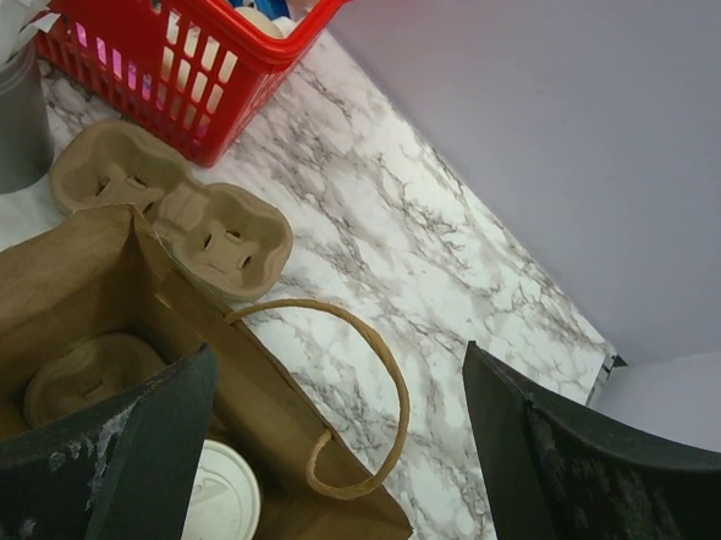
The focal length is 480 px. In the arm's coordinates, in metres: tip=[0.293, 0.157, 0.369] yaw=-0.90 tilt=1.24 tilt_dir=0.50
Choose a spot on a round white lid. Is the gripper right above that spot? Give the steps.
Round white lid: at (223, 518)
Going straight down, the gripper lands at: (186, 427)
Offset right in the picture ≈ 0.011 m
Offset up in the picture ≈ -0.066 m
Picture right, in the arm's axes = (cos(yaw), sin(yaw)) = (cos(-0.90), sin(-0.90)) = (0.622, -0.783)
Picture up, in the arm's axes = (-sin(yaw), cos(yaw)) = (0.783, 0.622)
Move = offset right × picture right + offset up × picture up = 0.011 × (0.622, -0.783) + (-0.066) × (0.783, 0.622) = (-0.045, -0.050) m
New position = tip + move = (0.293, 0.157) + (-0.045, -0.050) = (0.248, 0.107) m
Length of the move = √((-0.045)² + (-0.050)²) = 0.067 m
Lined up (within 0.02 m)? 0.067 ≥ 0.02, so no
